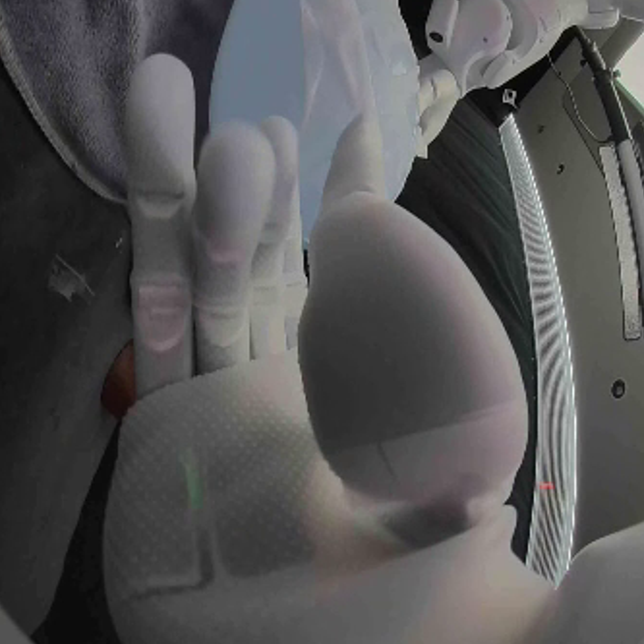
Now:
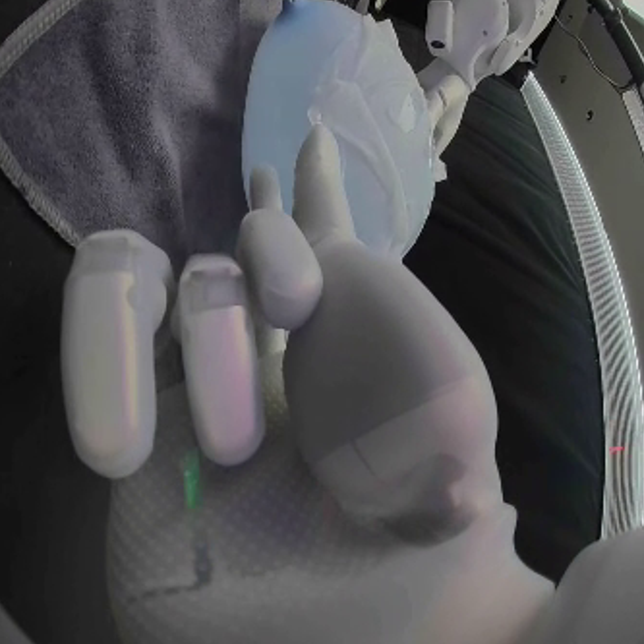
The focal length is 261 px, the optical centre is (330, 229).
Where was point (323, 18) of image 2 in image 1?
out of view
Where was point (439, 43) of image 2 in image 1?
[439, 36]
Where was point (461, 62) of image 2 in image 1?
[456, 63]
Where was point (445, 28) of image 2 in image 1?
[447, 21]
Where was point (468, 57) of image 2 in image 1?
[465, 59]
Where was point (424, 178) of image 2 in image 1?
[405, 141]
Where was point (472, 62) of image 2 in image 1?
[467, 67]
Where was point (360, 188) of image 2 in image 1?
[338, 117]
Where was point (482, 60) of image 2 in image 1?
[476, 69]
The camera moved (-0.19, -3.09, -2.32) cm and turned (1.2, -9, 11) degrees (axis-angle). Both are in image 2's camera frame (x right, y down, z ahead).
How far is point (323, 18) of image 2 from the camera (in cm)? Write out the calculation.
In image 1: out of view, so can't triangulate
Depth ≈ 16.2 cm
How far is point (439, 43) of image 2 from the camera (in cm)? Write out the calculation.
In image 1: (439, 36)
Lens distortion: too large to triangulate
Depth ≈ 29.3 cm
